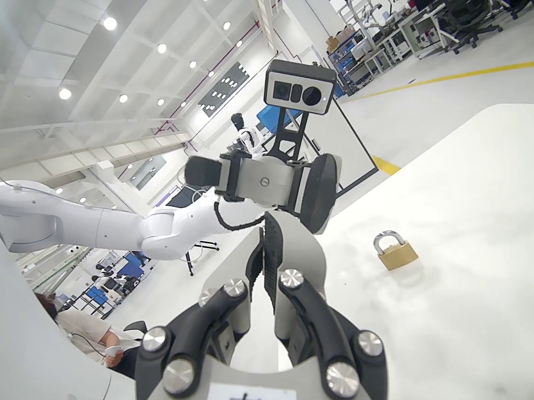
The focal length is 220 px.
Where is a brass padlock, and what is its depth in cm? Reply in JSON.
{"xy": [399, 255], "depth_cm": 30.8}
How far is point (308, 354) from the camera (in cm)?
7.3
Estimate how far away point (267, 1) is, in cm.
432.0
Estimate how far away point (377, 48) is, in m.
4.191
